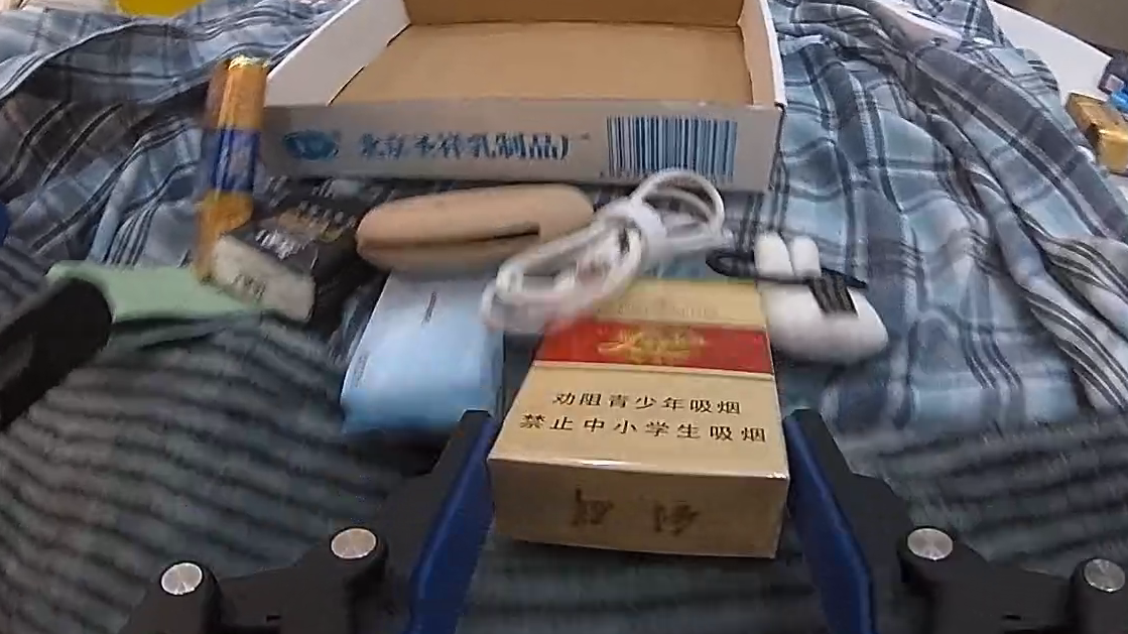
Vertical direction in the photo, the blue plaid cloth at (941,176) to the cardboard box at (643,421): down.
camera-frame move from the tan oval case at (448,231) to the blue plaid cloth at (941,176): 21 cm to the right, 3 cm up and 7 cm forward
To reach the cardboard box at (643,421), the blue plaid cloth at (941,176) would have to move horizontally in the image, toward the left.
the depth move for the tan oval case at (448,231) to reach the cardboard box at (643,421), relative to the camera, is closer
